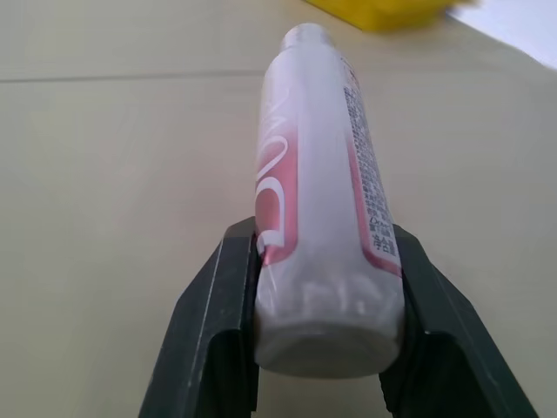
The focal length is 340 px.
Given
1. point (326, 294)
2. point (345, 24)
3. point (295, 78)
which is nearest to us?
point (326, 294)

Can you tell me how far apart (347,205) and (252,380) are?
0.122 ft

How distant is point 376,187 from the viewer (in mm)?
74

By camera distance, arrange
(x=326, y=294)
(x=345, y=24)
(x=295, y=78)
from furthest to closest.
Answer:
(x=345, y=24) > (x=295, y=78) > (x=326, y=294)

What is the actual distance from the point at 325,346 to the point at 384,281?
0.015 m

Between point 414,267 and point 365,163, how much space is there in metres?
0.025

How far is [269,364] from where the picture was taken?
0.062m

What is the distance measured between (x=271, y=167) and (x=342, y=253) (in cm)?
2.7

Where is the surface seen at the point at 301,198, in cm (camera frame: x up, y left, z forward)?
(0.2, -0.5, 6.8)

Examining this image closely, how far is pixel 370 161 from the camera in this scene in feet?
0.264

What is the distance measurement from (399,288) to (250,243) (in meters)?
0.030

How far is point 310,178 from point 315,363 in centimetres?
3.5

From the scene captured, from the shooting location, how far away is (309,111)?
8.6 centimetres

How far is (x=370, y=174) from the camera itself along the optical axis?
0.247 ft

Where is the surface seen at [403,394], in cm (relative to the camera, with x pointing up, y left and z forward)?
(-3.4, -2.4, 6.2)

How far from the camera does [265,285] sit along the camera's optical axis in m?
0.062

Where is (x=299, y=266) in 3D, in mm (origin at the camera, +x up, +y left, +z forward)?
(-10, -4, 61)

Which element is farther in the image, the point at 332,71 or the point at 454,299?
the point at 332,71

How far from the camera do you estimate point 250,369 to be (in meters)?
0.061

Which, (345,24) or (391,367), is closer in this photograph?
(391,367)

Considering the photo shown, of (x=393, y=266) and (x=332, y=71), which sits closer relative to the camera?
(x=393, y=266)

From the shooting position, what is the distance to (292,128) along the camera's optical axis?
0.082 m

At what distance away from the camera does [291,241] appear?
6.3cm
